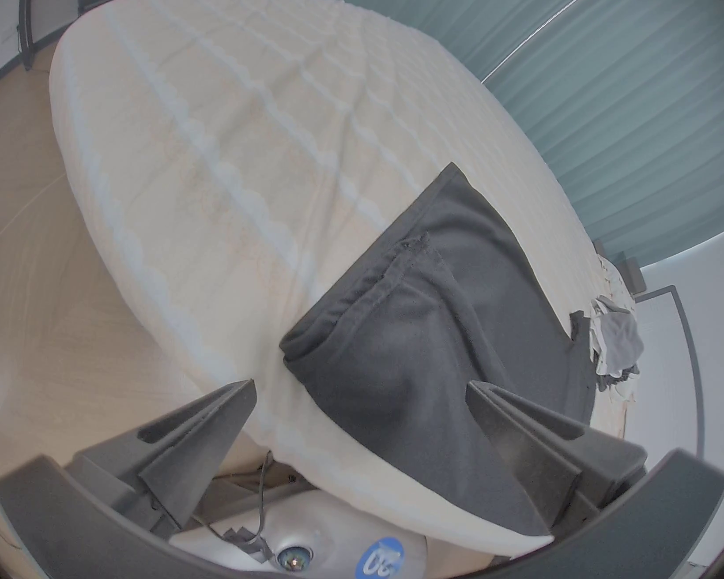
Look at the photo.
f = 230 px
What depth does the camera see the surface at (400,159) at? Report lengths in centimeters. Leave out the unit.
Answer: 21.8
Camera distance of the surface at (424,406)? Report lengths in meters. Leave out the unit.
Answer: 0.143
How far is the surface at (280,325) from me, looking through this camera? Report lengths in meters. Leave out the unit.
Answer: 0.123
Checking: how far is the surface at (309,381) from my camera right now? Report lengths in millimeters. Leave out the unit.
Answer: 119
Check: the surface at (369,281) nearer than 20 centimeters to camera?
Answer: Yes
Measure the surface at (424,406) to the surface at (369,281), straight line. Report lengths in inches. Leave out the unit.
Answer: 3.6
